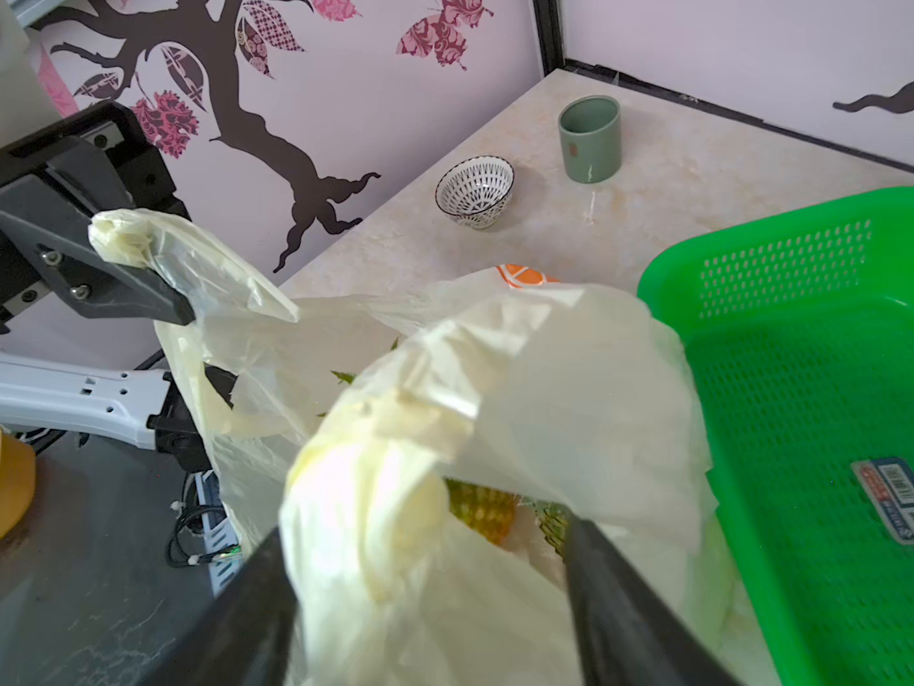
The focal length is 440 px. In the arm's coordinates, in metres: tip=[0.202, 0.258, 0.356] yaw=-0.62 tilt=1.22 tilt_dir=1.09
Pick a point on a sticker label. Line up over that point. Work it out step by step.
Sticker label: at (901, 511)
Spot straight below the gripper: (579, 672)
Error right in the image ≈ 0.247 m
Error up in the image ≈ 0.083 m
Image right, in the arm's axes = (cos(yaw), sin(yaw)) = (cos(-0.62), sin(-0.62)) = (0.814, -0.581)
Image up, in the arm's axes = (-sin(yaw), cos(yaw)) = (0.581, 0.814)
Move = error right × image right + error up × image up = 0.247 × (0.814, -0.581) + 0.083 × (0.581, 0.814) = (0.249, -0.076) m
Goal = tip + move = (0.202, 0.258) + (0.249, -0.076) = (0.451, 0.182) m
Distance to move = √(0.249² + (-0.076)²) = 0.260 m
Lined up before moving (within 0.02 m)? 0.260 ≥ 0.02, so no
